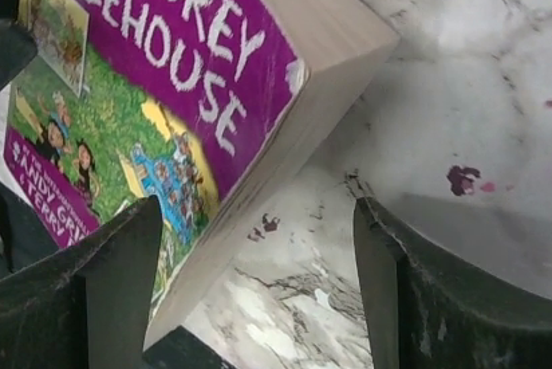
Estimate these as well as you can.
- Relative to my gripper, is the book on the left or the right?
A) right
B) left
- B
